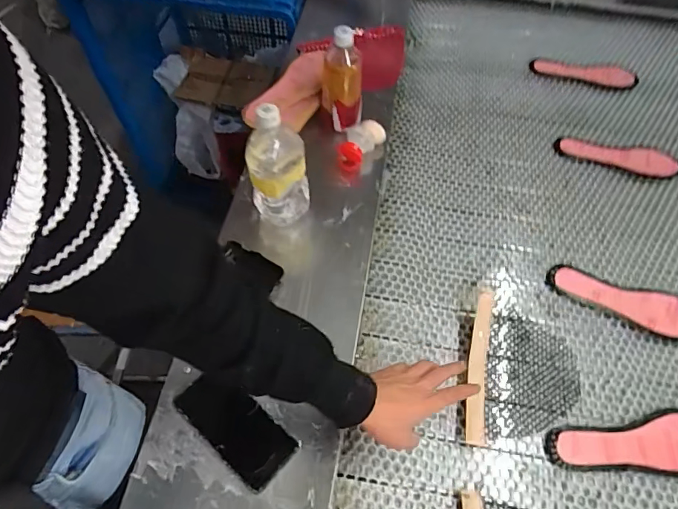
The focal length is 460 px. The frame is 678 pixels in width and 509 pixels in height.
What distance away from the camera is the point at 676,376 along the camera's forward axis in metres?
0.669

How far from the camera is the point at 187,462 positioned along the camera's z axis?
0.569m

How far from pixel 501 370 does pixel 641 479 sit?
212mm

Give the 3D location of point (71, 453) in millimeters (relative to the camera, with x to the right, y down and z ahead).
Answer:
(-287, 214, 486)

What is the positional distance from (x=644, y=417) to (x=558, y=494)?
0.170 m

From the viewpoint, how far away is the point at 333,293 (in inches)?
27.56

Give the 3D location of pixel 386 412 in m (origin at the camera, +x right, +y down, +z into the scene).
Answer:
(0.051, 0.169, 0.484)

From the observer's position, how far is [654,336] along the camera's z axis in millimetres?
695

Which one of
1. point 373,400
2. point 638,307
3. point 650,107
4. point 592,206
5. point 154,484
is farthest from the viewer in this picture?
point 650,107

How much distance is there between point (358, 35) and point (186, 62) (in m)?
0.796

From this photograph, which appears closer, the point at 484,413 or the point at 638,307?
the point at 484,413

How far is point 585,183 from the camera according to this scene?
0.870 m

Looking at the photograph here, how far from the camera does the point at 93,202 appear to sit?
0.219m

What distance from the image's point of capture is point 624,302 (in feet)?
2.359

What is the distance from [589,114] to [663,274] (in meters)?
0.388

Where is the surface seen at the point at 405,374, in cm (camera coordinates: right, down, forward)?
(8.0, 14.3, 54.3)

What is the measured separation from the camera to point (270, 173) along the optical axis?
2.133 feet

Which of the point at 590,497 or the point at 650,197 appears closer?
the point at 590,497

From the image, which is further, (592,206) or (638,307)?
(592,206)

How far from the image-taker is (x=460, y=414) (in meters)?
0.633

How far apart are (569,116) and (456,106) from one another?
237 mm

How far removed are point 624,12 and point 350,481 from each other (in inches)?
50.42

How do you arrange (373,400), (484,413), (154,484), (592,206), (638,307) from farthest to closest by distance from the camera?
(592,206) → (638,307) → (484,413) → (154,484) → (373,400)
